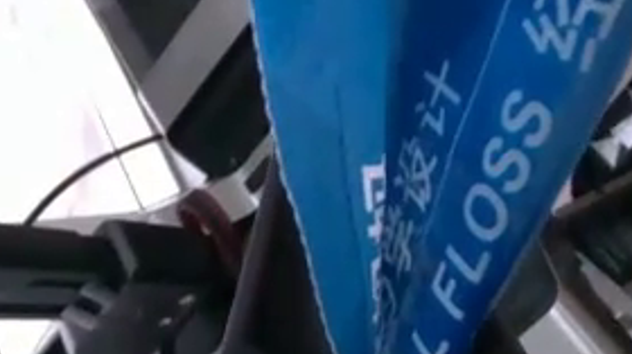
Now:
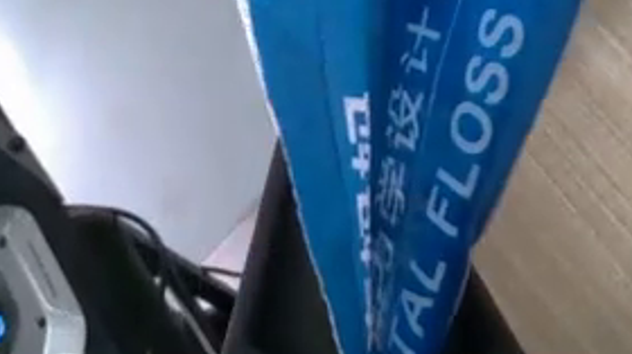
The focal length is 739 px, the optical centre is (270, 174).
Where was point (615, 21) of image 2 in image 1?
out of view
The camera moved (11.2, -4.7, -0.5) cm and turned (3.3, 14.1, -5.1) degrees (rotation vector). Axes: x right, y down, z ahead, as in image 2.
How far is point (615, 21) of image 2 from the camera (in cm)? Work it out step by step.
In image 1: out of view, so can't triangulate
Depth ~ 33.3 cm
